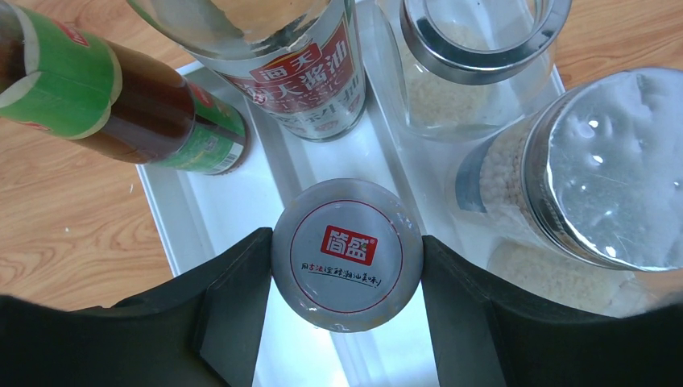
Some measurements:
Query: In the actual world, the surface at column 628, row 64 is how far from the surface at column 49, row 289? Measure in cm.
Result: Around 46.6 cm.
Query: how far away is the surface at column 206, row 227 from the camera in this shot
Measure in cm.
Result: Around 26.1 cm.
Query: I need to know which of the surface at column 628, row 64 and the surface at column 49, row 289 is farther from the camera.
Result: The surface at column 49, row 289.
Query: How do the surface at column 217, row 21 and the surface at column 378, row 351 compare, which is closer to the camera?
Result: The surface at column 217, row 21.
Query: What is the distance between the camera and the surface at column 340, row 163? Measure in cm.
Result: Around 25.2 cm.
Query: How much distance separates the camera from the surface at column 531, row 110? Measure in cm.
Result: Around 23.4 cm.
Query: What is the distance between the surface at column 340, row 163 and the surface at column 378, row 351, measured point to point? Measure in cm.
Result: Around 13.7 cm.
